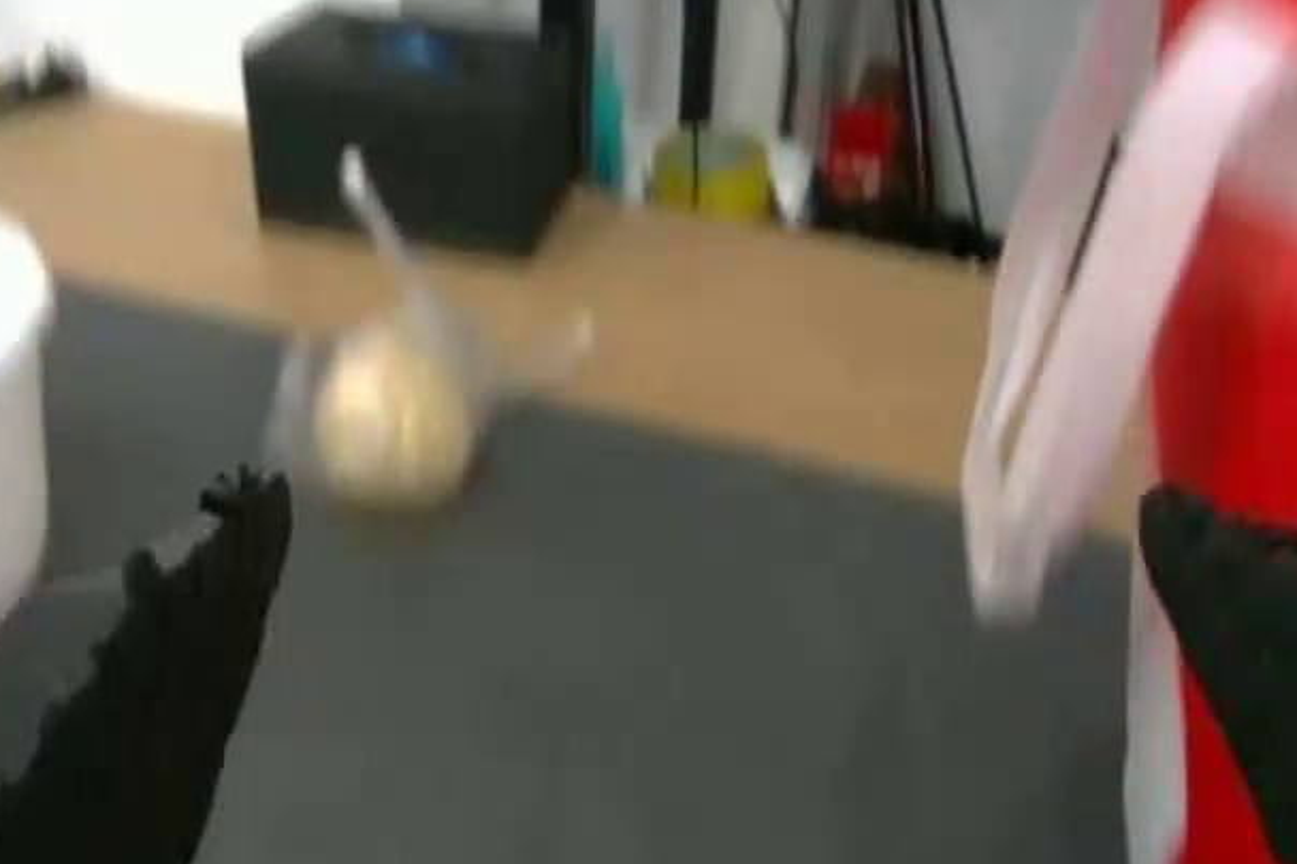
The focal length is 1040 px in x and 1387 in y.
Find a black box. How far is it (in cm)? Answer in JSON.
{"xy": [453, 109], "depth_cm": 69.0}
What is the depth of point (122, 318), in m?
0.648
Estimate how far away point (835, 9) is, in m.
2.630
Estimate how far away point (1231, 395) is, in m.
0.191
